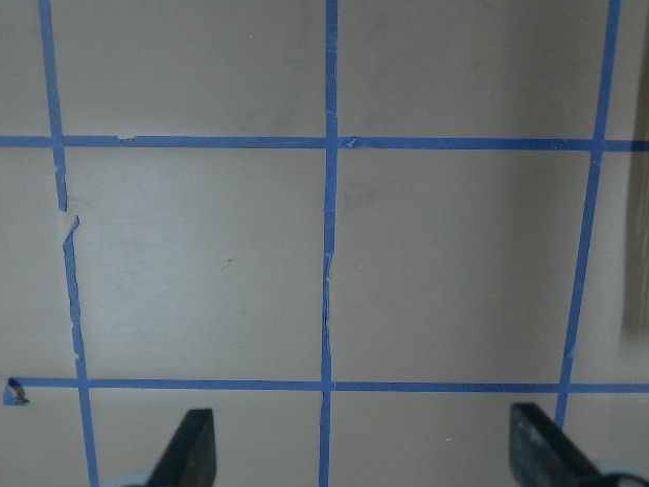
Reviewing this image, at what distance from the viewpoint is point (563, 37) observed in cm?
40.6

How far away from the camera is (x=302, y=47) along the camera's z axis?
410mm

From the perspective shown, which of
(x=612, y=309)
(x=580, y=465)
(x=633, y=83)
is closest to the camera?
(x=580, y=465)

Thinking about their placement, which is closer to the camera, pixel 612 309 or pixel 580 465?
pixel 580 465

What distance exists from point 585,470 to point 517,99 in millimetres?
373

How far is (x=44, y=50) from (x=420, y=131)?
0.33 meters

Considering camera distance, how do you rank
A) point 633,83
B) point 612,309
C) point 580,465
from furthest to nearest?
1. point 612,309
2. point 633,83
3. point 580,465

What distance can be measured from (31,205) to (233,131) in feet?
0.65

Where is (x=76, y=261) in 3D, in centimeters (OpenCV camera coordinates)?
(-23.3, 1.7, 45.6)

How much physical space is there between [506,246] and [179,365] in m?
0.34

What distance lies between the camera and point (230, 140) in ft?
1.41

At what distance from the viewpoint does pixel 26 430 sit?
0.50 m

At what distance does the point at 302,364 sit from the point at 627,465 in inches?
14.21

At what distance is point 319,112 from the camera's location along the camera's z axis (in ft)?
1.39

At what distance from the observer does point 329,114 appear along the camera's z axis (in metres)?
0.42

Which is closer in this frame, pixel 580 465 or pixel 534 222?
pixel 580 465

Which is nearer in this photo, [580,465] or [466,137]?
[580,465]

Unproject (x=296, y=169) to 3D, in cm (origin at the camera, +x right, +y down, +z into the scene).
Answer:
(-2.5, -6.6, 43.5)

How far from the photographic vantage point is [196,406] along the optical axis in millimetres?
492

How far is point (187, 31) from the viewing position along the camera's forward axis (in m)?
0.41

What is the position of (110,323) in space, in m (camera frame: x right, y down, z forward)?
(-0.208, 0.078, 0.471)

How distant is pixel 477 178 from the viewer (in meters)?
0.43

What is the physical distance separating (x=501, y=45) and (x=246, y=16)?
218 millimetres
